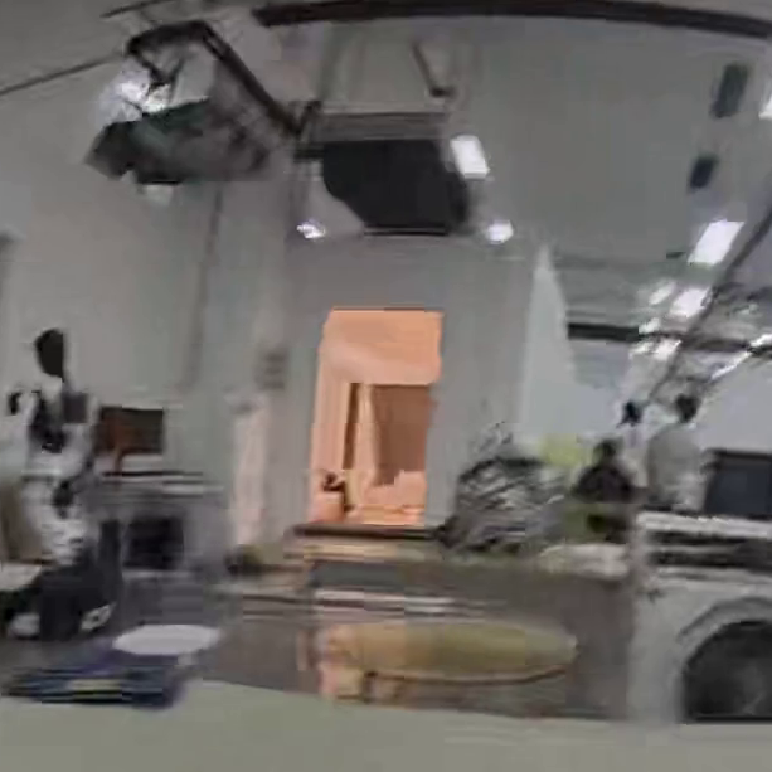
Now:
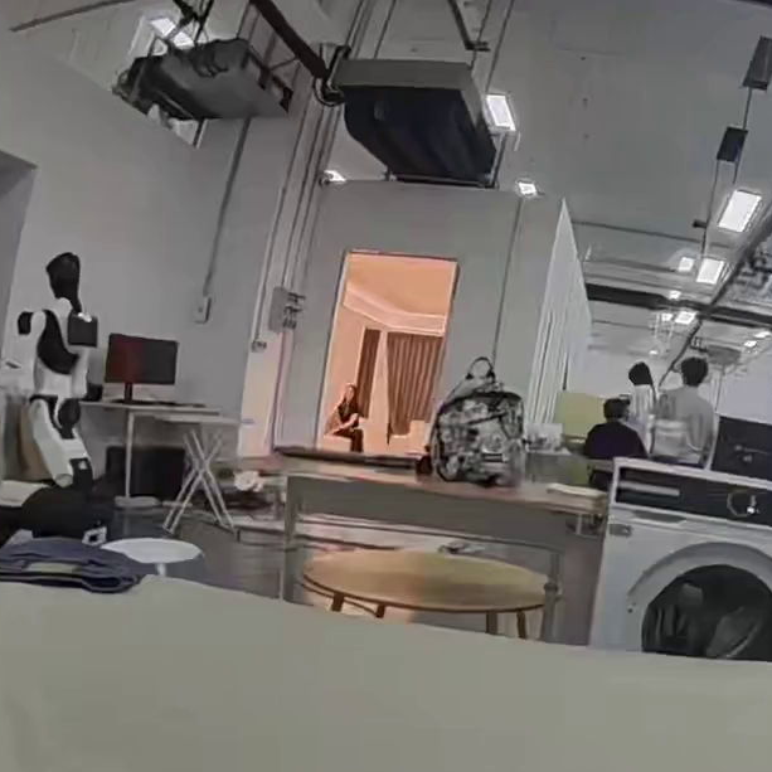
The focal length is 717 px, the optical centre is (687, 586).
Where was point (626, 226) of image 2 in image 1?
[600, 261]
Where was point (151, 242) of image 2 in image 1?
[133, 310]
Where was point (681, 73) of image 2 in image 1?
[651, 107]
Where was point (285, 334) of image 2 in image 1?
[270, 394]
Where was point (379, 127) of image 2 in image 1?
[355, 182]
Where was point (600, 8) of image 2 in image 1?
[563, 47]
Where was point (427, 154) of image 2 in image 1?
[404, 205]
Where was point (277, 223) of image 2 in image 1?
[258, 284]
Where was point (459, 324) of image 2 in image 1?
[445, 374]
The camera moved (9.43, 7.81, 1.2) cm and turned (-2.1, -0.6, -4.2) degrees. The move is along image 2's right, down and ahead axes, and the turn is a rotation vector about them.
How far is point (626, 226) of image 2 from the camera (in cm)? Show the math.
Match in image 1: (600, 261)
Lens distortion: too large to triangulate
Depth by eye ≈ 839.3 cm
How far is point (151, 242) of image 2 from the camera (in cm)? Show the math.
Match in image 1: (133, 310)
Lens distortion: too large to triangulate
Depth by eye ≈ 424.9 cm
